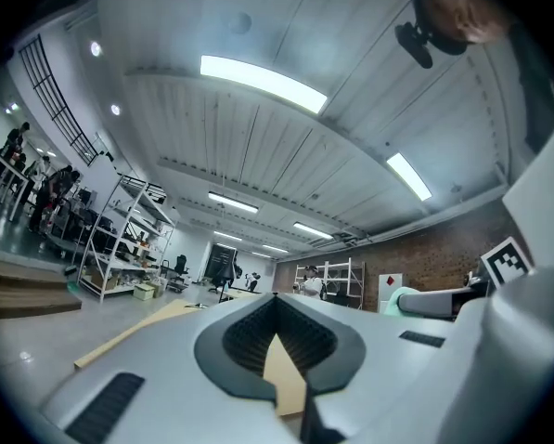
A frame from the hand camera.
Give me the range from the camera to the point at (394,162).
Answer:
~138.2 cm
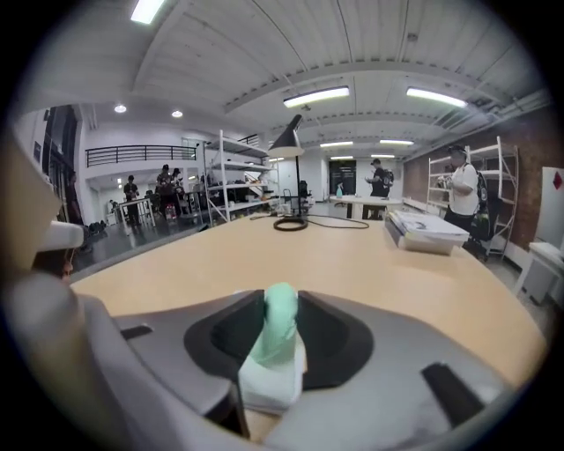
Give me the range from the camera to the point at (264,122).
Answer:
~359.0 cm
